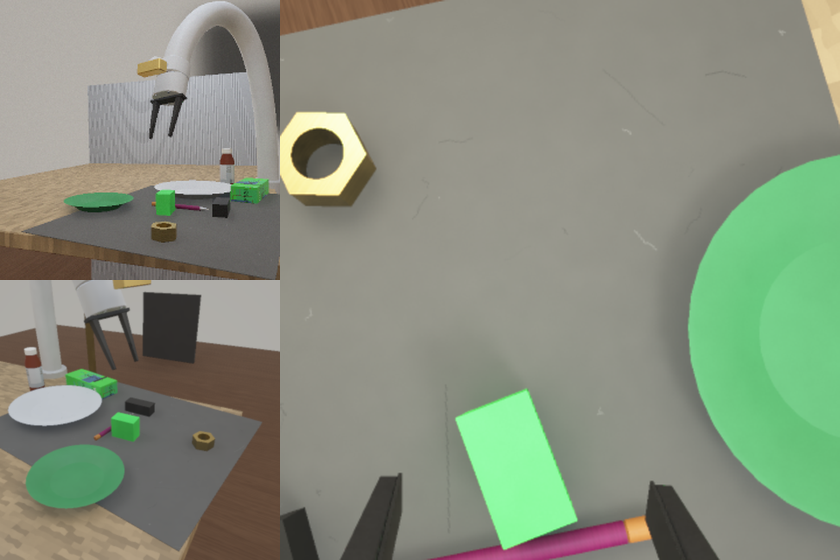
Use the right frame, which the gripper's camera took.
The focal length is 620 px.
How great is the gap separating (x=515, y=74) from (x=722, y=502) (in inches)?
8.66

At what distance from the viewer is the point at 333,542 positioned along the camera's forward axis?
0.881 ft

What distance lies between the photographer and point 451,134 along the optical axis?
0.30 metres

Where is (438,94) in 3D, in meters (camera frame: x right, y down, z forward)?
(-0.060, -0.091, 0.303)

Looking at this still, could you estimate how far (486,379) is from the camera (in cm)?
28.3

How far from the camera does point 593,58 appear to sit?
1.015ft

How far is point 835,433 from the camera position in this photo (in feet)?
0.93

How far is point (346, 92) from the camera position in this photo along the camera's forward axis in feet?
0.99

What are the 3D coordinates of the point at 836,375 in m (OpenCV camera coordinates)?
(0.120, 0.042, 0.287)

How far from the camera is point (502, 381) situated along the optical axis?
0.929ft

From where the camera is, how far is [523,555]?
263 millimetres

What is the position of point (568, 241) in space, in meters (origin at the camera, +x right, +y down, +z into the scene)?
(0.003, -0.018, 0.295)

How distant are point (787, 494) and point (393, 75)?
10.23 inches

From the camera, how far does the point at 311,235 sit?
0.29 metres
